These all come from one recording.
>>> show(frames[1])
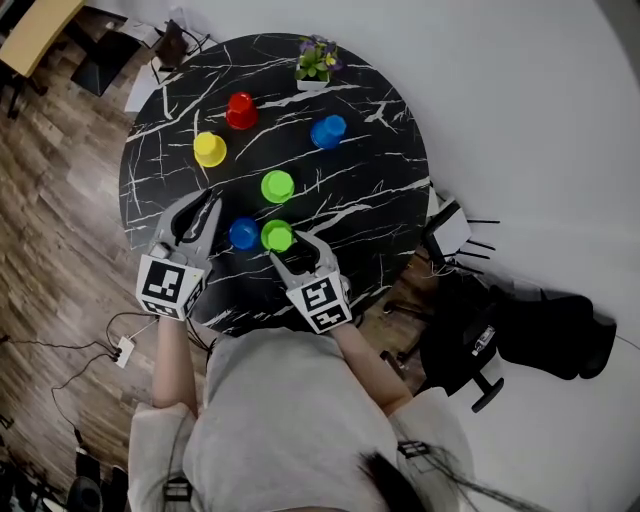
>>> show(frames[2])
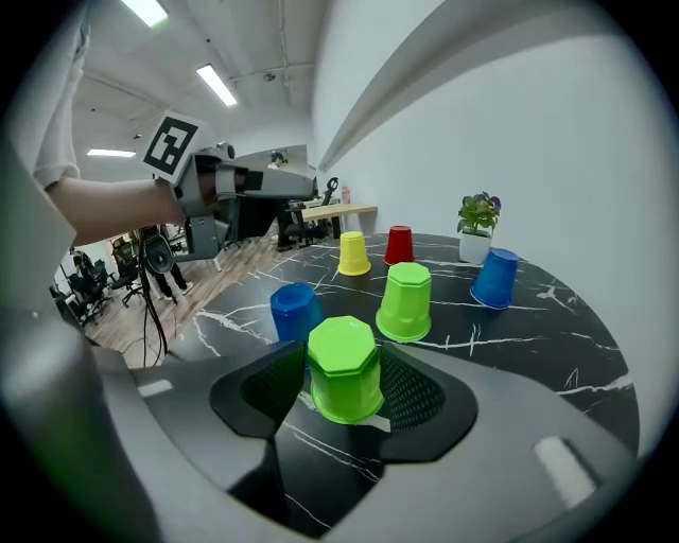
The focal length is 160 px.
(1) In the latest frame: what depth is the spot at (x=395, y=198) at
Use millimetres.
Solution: 977mm
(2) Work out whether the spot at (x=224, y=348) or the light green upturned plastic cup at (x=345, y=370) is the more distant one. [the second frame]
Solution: The spot at (x=224, y=348)
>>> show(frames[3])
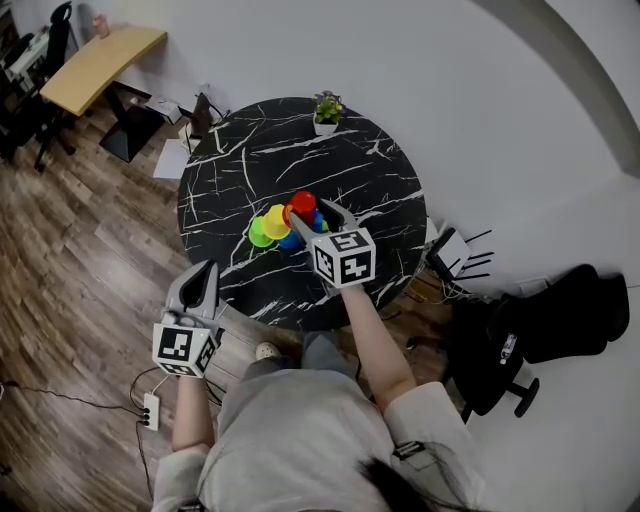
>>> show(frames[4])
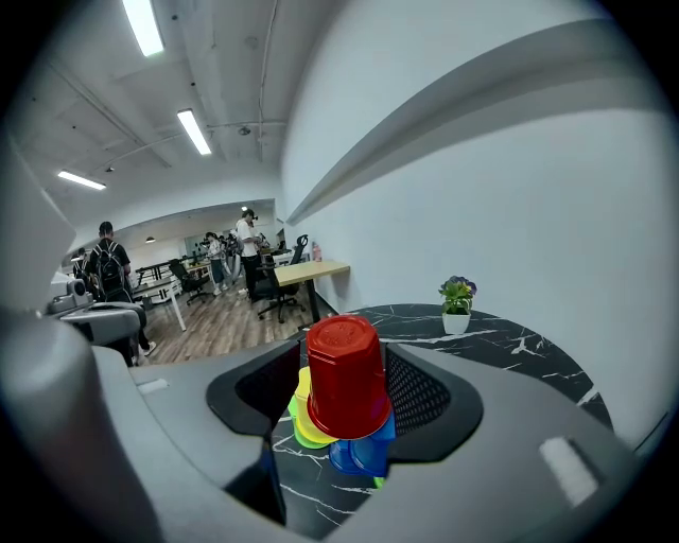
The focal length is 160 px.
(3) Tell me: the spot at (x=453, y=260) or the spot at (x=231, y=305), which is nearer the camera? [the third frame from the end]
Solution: The spot at (x=231, y=305)
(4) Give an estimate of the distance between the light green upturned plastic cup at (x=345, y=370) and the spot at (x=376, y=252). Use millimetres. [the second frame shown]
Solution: 358mm
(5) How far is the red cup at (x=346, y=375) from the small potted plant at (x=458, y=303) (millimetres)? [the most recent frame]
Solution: 414mm
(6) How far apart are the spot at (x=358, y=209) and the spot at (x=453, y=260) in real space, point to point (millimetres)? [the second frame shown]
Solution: 1021mm
